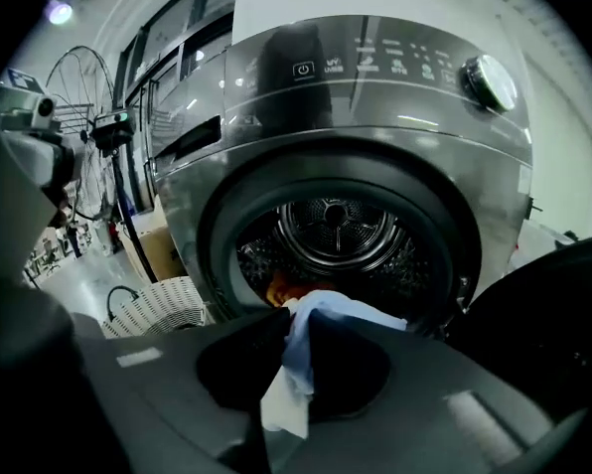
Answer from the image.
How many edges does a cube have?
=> Twelve edges
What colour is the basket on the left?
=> The basket is white.
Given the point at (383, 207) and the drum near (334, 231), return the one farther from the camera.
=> The drum near (334, 231)
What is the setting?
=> It is an indoor space, right in front of a front-loading laundry machine.
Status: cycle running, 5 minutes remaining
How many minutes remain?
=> There are 5 minutes remaining.
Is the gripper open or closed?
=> Closed on a cloth
